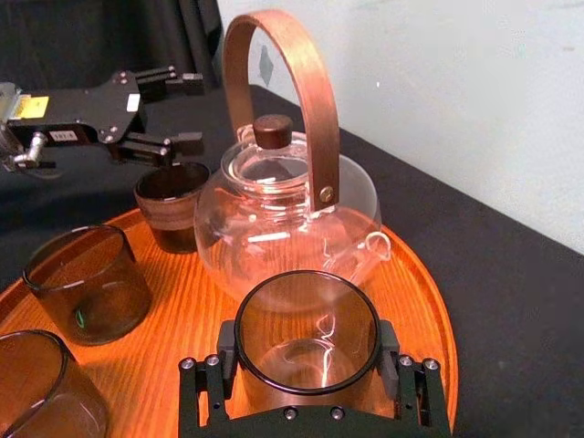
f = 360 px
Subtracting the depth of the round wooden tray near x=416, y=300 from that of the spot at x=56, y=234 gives twelve centimetres.
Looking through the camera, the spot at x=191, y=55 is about ninety-one centimetres away.
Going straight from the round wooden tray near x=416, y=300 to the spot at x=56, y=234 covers thirty-seven centimetres.
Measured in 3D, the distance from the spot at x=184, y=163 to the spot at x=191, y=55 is sixty-nine centimetres.
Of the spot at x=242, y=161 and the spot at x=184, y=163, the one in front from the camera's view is the spot at x=242, y=161.
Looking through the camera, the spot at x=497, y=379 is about twenty-two centimetres away.
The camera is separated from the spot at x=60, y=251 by twenty-seven centimetres.
